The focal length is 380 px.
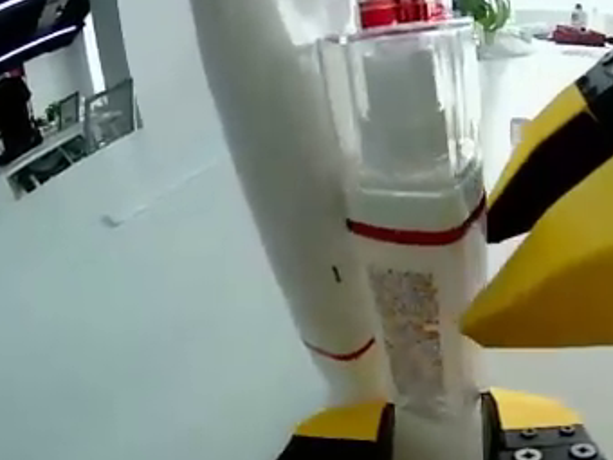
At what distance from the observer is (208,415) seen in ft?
0.473

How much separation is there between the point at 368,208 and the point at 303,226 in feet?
0.059

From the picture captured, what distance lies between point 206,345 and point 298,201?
126 mm

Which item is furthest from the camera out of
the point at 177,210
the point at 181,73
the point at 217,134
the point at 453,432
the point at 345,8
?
the point at 181,73

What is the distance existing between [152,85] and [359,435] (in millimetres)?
2841

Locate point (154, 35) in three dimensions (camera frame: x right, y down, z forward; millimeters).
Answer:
(-1192, -1328, 2335)

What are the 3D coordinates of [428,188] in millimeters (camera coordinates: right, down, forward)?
(22, -8, 66)

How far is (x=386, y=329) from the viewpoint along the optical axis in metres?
0.091

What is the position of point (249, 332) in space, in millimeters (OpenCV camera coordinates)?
(-30, 49, 182)

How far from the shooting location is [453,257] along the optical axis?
0.236ft

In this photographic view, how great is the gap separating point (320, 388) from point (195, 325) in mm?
85

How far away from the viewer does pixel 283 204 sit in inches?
3.36

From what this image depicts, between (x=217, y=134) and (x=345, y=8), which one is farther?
(x=217, y=134)

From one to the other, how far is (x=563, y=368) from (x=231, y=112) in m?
0.138

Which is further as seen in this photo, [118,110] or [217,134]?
[118,110]

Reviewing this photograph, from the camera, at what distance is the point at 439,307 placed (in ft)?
0.262

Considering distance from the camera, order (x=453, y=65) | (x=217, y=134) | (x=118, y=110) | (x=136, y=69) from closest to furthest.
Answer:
(x=453, y=65) → (x=217, y=134) → (x=118, y=110) → (x=136, y=69)

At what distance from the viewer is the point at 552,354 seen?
4.65 inches

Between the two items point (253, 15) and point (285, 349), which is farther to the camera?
point (285, 349)

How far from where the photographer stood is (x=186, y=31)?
98.62 inches

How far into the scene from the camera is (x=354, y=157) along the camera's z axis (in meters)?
0.072

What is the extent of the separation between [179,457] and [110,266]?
0.198 meters

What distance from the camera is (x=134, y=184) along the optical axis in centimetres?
46.3
